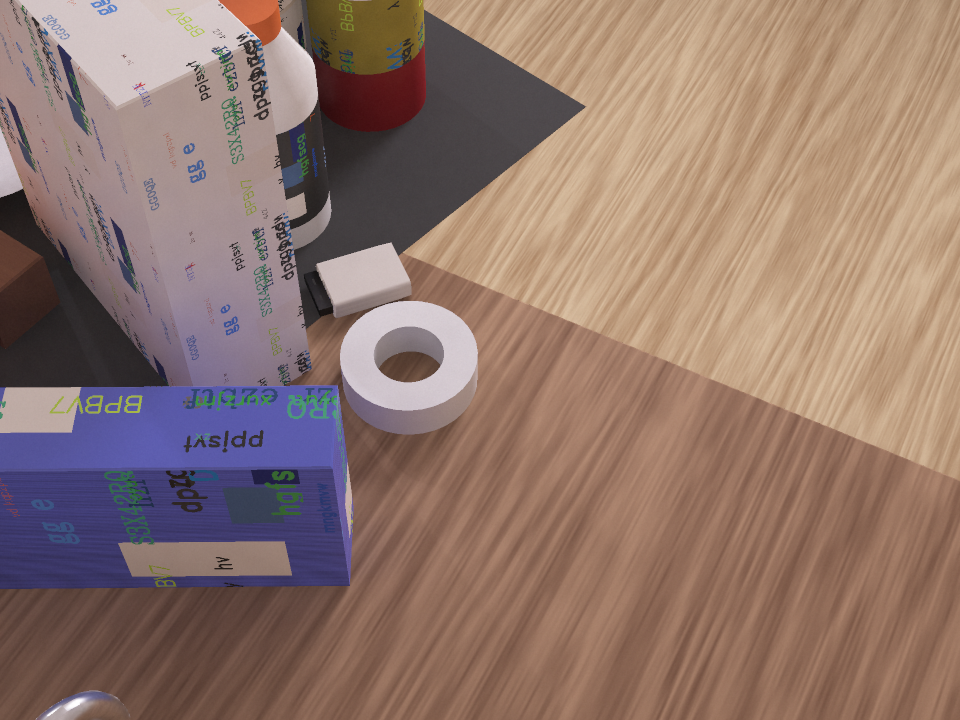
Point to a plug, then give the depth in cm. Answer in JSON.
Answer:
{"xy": [358, 281], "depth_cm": 63.8}

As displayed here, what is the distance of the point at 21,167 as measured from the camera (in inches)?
24.69

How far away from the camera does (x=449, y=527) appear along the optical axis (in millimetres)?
570

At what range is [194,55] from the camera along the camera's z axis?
0.458 metres

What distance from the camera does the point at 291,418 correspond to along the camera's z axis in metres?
0.491

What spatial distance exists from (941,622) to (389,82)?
1.233 ft

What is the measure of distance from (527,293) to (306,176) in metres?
0.945

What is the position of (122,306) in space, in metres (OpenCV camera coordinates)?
(-0.162, -0.024, 0.603)

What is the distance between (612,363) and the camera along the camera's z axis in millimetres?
623

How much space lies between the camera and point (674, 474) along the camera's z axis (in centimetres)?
58.7

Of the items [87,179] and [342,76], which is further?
[342,76]

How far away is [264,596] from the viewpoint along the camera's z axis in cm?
54.9

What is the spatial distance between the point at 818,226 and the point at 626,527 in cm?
114.8

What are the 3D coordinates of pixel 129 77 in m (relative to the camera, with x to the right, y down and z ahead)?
(-0.119, -0.096, 0.451)

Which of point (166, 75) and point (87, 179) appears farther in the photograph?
point (87, 179)

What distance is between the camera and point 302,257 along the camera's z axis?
661 mm

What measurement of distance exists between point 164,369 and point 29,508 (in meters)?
0.117

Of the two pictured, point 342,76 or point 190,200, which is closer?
point 190,200
